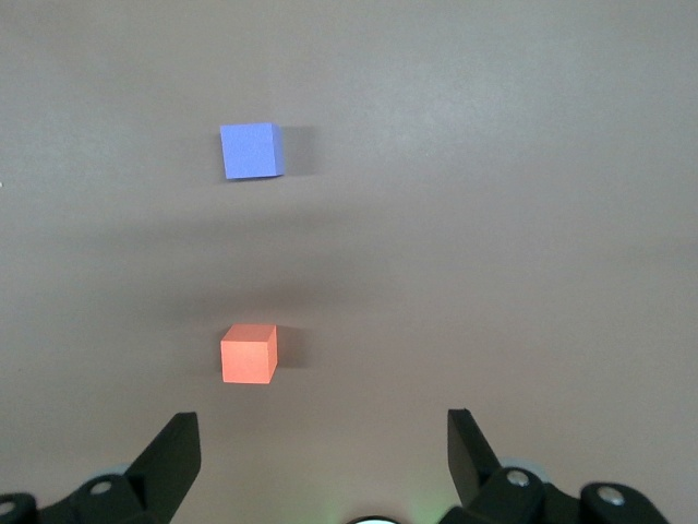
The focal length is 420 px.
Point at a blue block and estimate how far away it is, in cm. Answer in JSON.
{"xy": [253, 147], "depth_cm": 48.4}
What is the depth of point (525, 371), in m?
0.61
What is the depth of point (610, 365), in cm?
60.7
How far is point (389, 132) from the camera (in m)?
0.53
